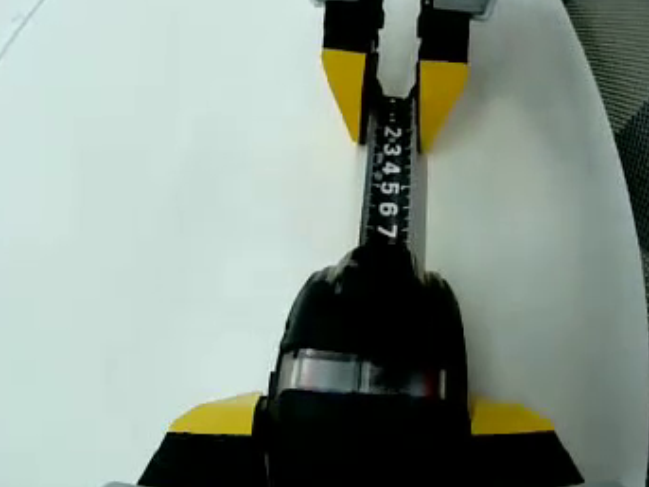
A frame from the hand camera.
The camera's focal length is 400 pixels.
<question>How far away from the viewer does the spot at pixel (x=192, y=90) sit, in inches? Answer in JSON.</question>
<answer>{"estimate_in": 9.2}</answer>
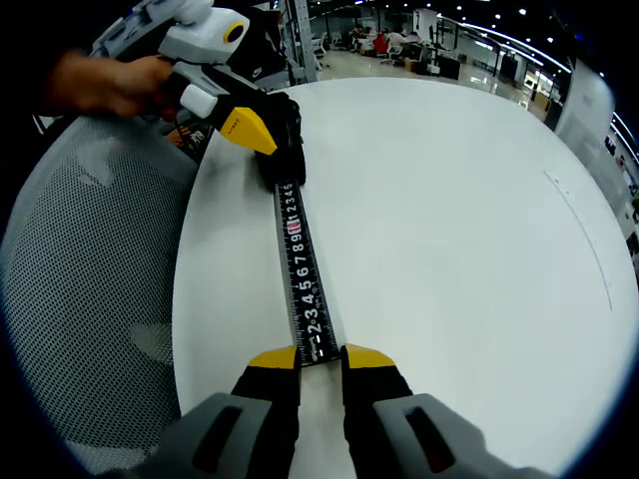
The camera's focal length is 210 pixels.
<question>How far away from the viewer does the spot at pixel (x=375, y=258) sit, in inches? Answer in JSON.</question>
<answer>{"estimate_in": 6.2}</answer>
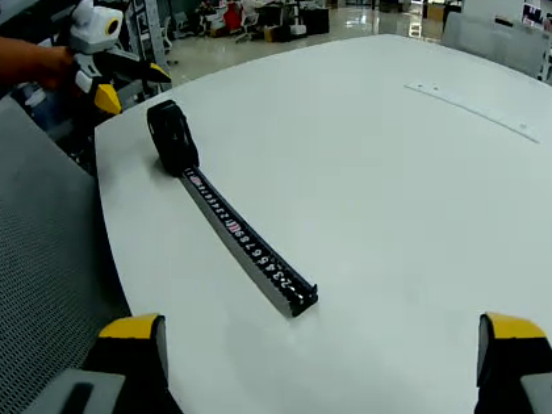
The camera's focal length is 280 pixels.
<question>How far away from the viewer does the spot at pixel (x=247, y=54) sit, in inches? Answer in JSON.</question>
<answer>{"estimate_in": 150.6}</answer>
